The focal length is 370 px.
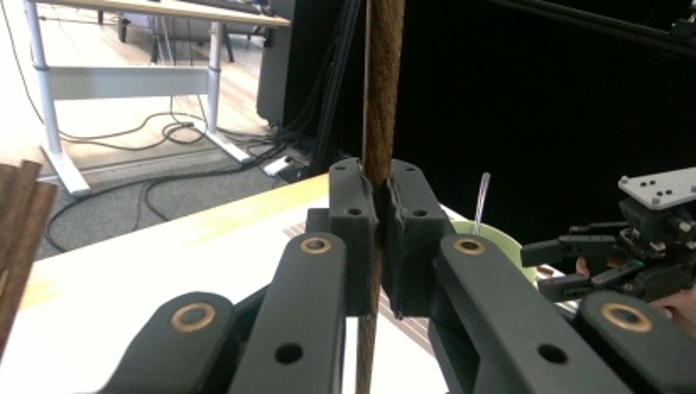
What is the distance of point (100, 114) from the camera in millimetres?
2071

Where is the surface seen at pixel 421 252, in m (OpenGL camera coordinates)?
(0.017, -0.013, -0.085)

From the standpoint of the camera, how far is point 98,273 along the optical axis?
391mm

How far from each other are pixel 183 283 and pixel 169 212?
1.231 meters

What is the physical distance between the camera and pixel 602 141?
112.0cm

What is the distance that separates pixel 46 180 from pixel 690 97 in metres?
2.186

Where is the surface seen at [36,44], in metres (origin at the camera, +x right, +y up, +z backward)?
(-1.164, 0.568, -1.356)

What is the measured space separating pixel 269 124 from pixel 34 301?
2215mm

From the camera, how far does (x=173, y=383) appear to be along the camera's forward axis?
47mm

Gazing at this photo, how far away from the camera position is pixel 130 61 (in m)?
2.892

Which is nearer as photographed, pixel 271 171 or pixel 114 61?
pixel 271 171

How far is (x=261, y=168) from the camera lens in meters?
1.961

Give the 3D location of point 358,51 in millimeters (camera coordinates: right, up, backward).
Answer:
(49, 640, -1607)

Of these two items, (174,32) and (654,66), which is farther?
(174,32)

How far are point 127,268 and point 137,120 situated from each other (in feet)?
6.656

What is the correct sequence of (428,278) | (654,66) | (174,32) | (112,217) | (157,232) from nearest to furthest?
(428,278), (157,232), (654,66), (112,217), (174,32)

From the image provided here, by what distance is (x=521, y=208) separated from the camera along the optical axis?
133.6cm

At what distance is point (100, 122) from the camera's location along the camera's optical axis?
1983mm

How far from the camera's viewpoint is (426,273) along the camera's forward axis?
0.283ft

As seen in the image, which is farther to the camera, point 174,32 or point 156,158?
point 174,32

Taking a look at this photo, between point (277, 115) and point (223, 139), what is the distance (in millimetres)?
337

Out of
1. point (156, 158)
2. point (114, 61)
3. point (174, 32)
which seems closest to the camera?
point (156, 158)

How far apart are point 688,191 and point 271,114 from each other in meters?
2.104
